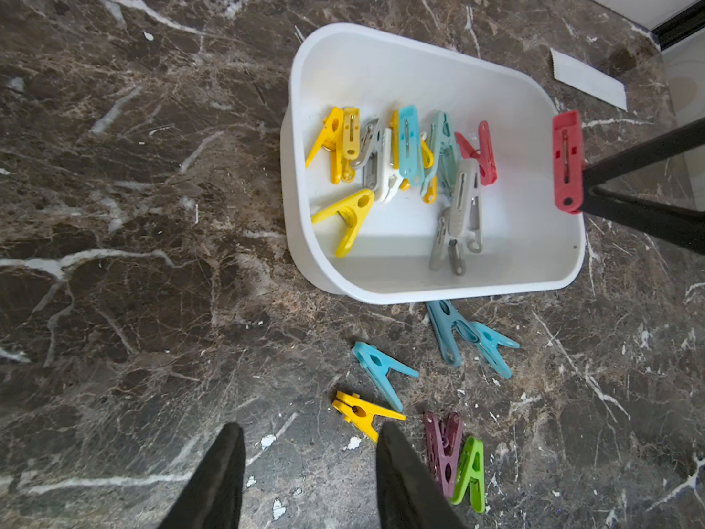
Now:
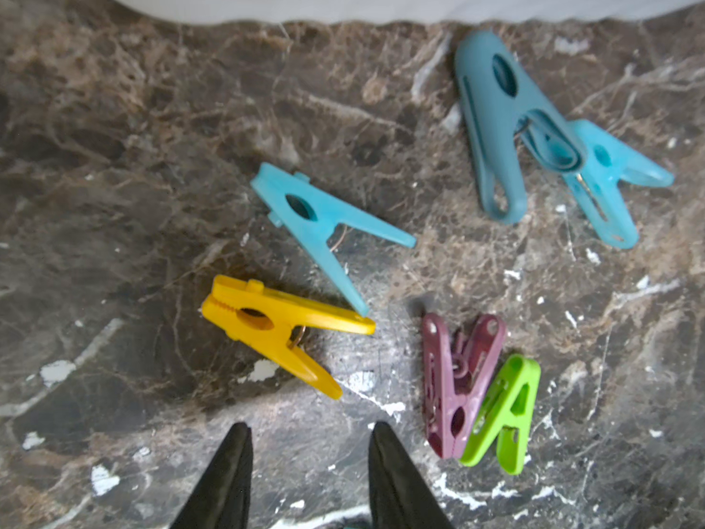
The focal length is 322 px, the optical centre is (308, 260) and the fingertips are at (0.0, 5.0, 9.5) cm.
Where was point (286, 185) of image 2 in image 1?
[369, 350]
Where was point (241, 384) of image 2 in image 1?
[344, 450]
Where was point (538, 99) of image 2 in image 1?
[458, 315]
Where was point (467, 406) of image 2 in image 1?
[451, 463]
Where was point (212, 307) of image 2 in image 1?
[342, 405]
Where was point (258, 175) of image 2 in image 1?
[355, 345]
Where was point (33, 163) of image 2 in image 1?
[274, 341]
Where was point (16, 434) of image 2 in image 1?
[246, 477]
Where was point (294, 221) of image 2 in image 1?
[373, 365]
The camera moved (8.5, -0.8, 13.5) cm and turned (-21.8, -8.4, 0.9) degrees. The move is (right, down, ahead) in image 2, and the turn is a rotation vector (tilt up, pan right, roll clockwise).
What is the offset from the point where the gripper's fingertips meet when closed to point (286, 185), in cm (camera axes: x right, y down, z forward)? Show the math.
In image 1: (369, 350)
Lens distortion: small
With the camera's turn undone = (369, 350) rotated by (21.8, 8.4, -0.9) degrees = (418, 225)
Shift in x = 418 − 286 = 132 px
Pixels from centre = 418 − 308 = 110 px
Depth = (focal length × move right − pixels from centre × move ahead) / shift = (322 × 8.5 − 110 × 13.5) / 132 = (2737 − 1485) / 132 = 1252 / 132 = 9.5 cm
Right of the camera = (x − centre x) × depth / focal length = (286 − 308) × 9.5 / 322 = -0.6 cm
Down from the camera = (y − centre y) × depth / focal length = (185 − 260) × 9.5 / 322 = -2.2 cm
Offset = (right, down, depth) − fingertips = (-0.6, -2.2, 9.5) − (0.0, 5.0, 9.5) = (-0.6, -7.2, 0.0) cm
Between the fingers? no
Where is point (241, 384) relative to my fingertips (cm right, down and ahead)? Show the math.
In image 1: (344, 450)
Lens distortion: small
With the camera's turn undone = (344, 450) rotated by (21.8, 8.4, -0.9) degrees = (387, 311)
Shift in x = 387 − 241 = 146 px
Pixels from centre = 387 − 308 = 79 px
Depth = (focal length × move right − pixels from centre × move ahead) / shift = (322 × 8.5 − 79 × 13.5) / 146 = (2737 − 1066.5) / 146 = 1670.5 / 146 = 11.4 cm
Right of the camera ≈ -2.4 cm
Down from the camera ≈ 4.1 cm
Offset = (right, down, depth) − fingertips = (-2.4, 4.1, 11.4) − (0.0, 5.0, 9.5) = (-2.4, -0.9, 1.9) cm
Between the fingers? no
